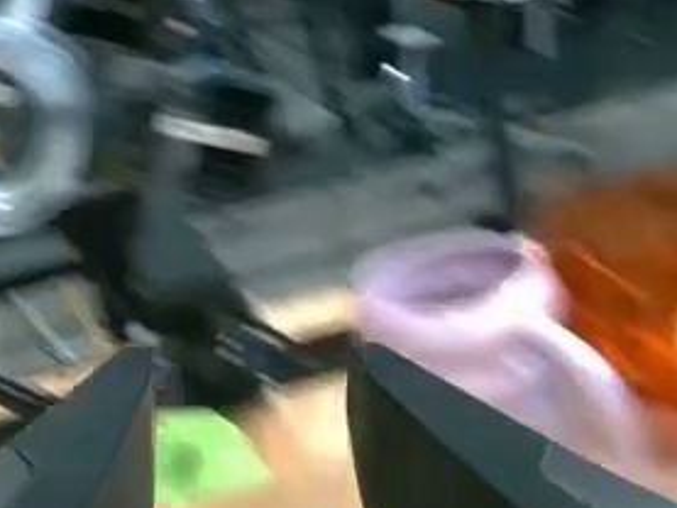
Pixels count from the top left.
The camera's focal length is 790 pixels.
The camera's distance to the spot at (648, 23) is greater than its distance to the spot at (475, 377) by 3.65 m.
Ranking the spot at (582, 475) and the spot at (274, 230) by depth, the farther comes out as the spot at (274, 230).
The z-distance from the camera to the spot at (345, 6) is 3.76 m.
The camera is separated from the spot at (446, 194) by 3.68 m.
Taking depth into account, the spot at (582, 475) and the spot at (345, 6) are 3.87 m apart.
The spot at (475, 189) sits 3.64 m from the camera.
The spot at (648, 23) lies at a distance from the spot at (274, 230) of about 1.99 m.
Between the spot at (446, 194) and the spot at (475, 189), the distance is 0.13 m.
